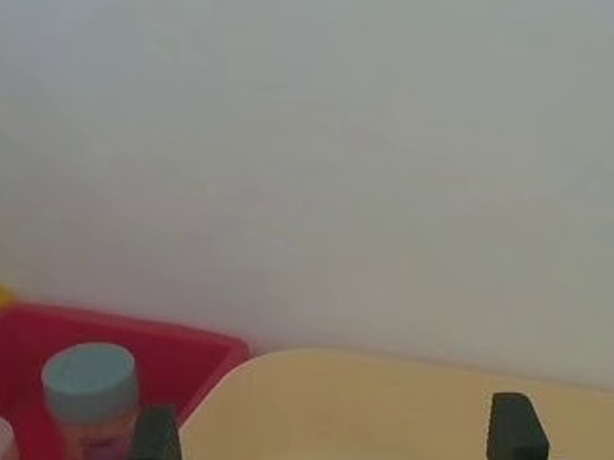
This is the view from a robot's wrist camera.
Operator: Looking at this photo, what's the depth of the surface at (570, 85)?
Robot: Approx. 34.3 cm
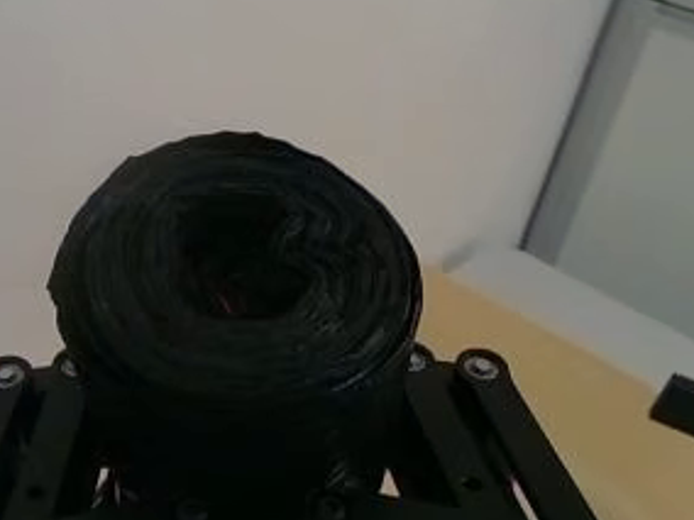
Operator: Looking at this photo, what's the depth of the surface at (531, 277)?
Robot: Approx. 93.6 cm
